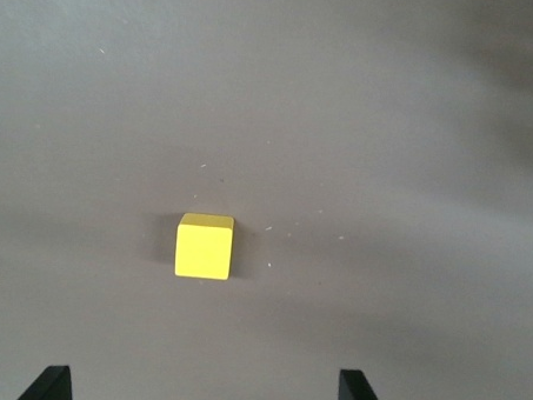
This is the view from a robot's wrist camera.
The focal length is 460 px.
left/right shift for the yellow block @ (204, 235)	2 centimeters left.
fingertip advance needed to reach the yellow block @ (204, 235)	25 centimeters.
